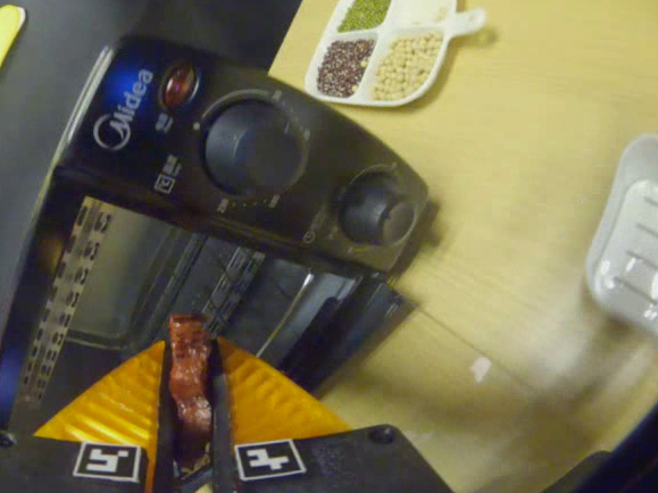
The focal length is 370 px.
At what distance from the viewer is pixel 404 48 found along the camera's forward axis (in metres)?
0.25

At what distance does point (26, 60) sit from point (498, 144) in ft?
1.90

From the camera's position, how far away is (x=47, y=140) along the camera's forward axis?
378 millimetres

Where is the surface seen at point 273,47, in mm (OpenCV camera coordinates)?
(-66, -371, 515)

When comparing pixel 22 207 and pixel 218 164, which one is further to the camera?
pixel 22 207

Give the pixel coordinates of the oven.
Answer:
(184, 240)

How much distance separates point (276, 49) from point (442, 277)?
1.677 ft

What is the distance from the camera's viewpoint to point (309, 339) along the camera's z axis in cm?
21.4

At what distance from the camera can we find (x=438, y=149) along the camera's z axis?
243 millimetres

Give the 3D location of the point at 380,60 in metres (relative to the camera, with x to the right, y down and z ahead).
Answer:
(0.056, -0.171, 0.270)

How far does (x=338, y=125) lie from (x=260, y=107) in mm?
37

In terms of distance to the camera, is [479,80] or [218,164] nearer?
[218,164]

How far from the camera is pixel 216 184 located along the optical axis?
115mm

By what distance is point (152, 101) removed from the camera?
91 millimetres

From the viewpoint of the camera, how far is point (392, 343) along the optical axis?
227 mm

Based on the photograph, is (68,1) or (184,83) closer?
(184,83)

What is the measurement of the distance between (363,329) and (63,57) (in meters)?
0.54

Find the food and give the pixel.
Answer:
[191, 377]

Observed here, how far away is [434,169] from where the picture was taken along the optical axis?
0.794 ft
